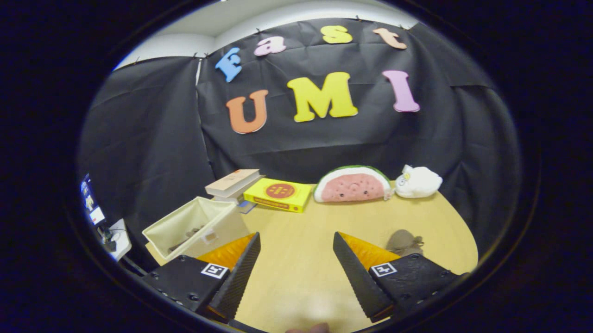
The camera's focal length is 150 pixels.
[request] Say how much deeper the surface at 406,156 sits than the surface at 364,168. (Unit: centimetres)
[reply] 17.8 cm
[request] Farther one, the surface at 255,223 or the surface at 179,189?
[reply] The surface at 179,189
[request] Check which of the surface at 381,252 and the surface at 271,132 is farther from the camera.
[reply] The surface at 271,132
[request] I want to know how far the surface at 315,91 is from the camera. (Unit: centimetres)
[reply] 73.7 cm
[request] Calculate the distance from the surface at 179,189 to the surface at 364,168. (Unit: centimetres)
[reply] 121.6 cm
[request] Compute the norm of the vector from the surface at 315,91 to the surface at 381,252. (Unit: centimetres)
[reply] 87.2 cm
